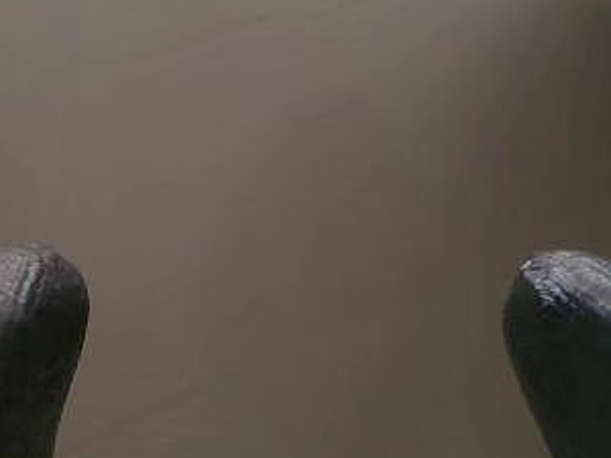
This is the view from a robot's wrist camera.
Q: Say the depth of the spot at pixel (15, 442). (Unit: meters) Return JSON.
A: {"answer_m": 0.074}
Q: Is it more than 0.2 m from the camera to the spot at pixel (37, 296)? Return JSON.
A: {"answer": false}
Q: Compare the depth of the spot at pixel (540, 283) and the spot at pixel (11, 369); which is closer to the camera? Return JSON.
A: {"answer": "spot at pixel (11, 369)"}
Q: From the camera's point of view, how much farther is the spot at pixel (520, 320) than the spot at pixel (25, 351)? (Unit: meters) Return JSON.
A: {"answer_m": 0.027}
